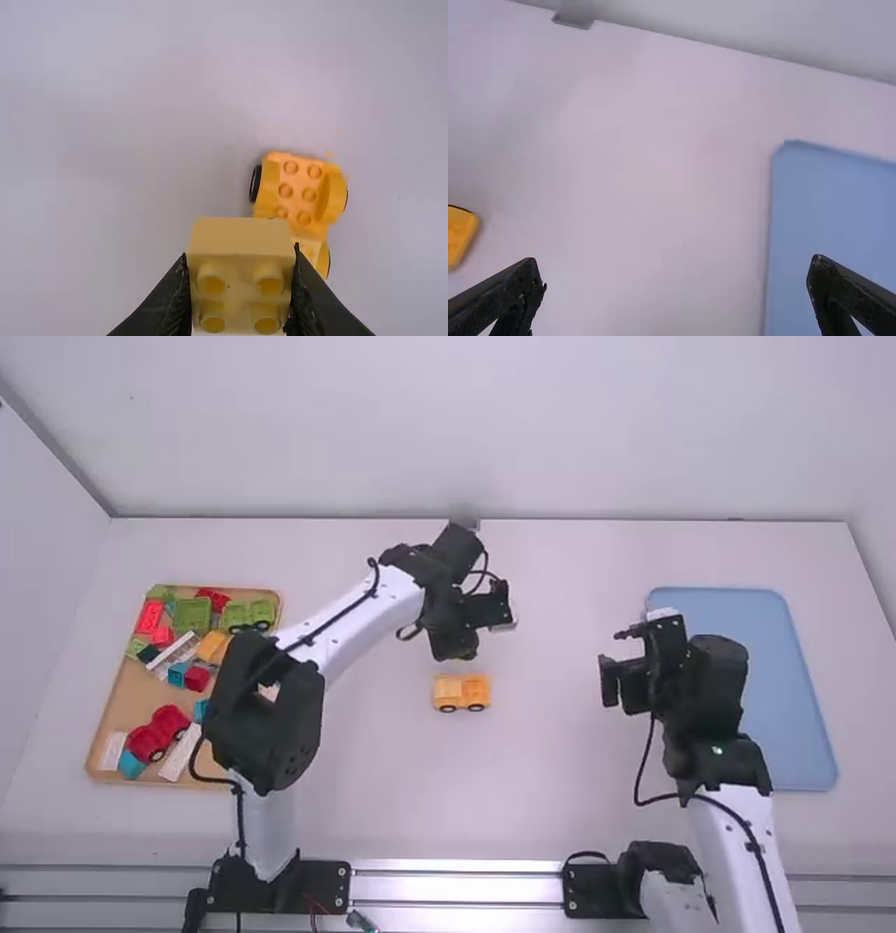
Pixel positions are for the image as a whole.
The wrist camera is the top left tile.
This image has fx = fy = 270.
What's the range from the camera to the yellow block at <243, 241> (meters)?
Roughly 0.087 meters.
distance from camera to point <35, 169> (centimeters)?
Roughly 19.9 centimeters.
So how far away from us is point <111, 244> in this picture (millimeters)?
207 millimeters.
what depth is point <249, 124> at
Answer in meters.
It's roughly 0.195 meters from the lens.
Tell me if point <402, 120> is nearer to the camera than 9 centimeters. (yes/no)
no
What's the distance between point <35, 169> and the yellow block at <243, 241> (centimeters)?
roughly 18.7 centimeters
